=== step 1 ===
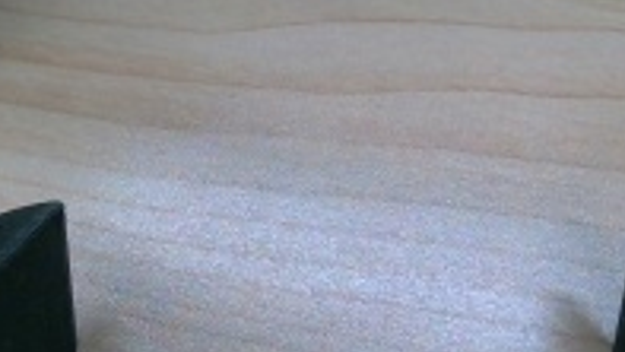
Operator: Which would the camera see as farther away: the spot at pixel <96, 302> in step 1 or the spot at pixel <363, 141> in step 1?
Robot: spot at pixel <363, 141> in step 1
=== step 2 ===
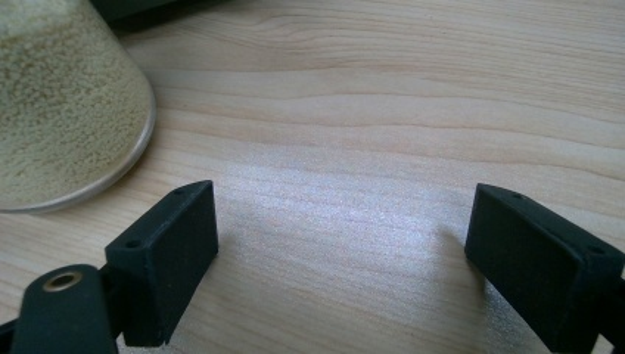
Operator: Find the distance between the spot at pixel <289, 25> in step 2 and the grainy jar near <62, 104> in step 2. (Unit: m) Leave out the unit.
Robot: 0.146
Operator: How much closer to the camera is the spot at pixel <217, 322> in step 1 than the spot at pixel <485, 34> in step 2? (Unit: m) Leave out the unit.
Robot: 0.068
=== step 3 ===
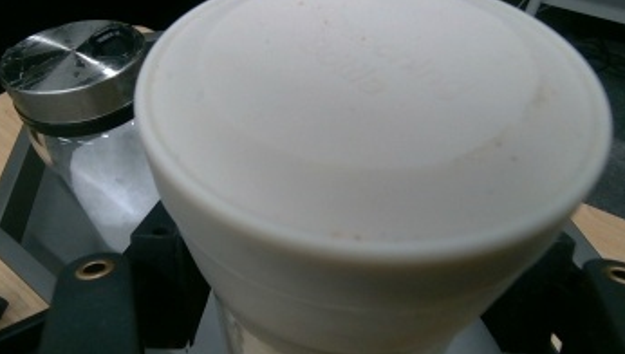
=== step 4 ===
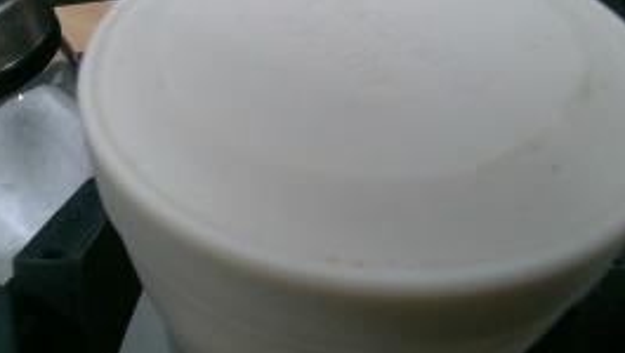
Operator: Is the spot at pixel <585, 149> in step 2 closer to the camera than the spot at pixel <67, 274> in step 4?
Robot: no
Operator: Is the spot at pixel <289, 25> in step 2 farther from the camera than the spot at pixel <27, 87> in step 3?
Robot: yes
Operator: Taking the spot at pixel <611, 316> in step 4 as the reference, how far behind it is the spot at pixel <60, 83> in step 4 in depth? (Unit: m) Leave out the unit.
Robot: 0.061
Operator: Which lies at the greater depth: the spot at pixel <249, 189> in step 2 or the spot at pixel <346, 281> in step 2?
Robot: spot at pixel <249, 189> in step 2
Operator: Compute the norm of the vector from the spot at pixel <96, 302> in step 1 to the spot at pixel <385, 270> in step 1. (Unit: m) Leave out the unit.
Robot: 0.062
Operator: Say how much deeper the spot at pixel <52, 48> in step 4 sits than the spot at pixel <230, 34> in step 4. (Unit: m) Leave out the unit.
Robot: 0.070
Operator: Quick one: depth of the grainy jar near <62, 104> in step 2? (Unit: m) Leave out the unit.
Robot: 0.119
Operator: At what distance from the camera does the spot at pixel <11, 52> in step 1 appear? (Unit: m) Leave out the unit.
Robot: 0.177
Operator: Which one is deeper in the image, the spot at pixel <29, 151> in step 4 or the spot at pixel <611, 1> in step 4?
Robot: spot at pixel <611, 1> in step 4
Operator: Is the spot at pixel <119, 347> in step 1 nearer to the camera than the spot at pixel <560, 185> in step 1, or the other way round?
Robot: spot at pixel <119, 347> in step 1
